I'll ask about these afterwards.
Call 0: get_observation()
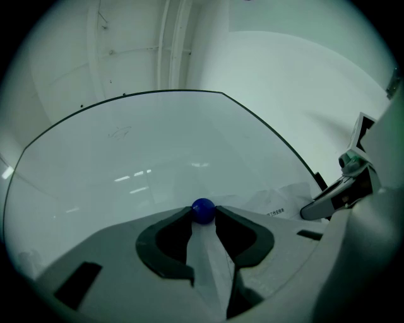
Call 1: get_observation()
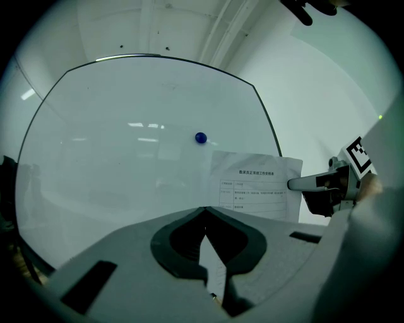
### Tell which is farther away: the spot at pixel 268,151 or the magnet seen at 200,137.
The spot at pixel 268,151 is more distant.

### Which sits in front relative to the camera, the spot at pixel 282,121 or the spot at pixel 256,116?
Looks like the spot at pixel 256,116.

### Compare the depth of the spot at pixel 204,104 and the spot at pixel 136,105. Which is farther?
It's the spot at pixel 204,104.

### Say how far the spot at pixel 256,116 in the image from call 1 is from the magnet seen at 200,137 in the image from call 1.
Just about 30.2 centimetres.

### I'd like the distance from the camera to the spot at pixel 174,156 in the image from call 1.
That's 20.0 centimetres.

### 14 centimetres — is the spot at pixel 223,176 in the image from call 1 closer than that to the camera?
No.

